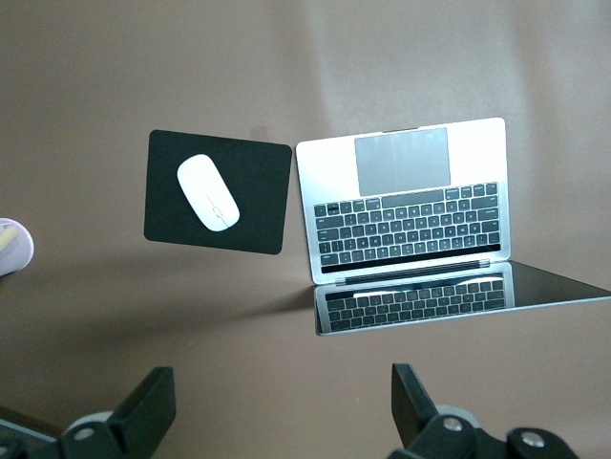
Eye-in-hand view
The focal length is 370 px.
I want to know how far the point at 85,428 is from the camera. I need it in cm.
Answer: Roughly 10.4 cm from the viewpoint.
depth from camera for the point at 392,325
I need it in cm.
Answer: Depth: 36.6 cm.
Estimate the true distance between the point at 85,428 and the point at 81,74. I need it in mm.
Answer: ~562 mm
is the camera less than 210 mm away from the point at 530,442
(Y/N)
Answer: Y
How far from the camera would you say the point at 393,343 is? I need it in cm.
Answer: Around 58.1 cm.
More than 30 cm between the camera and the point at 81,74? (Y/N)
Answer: Y
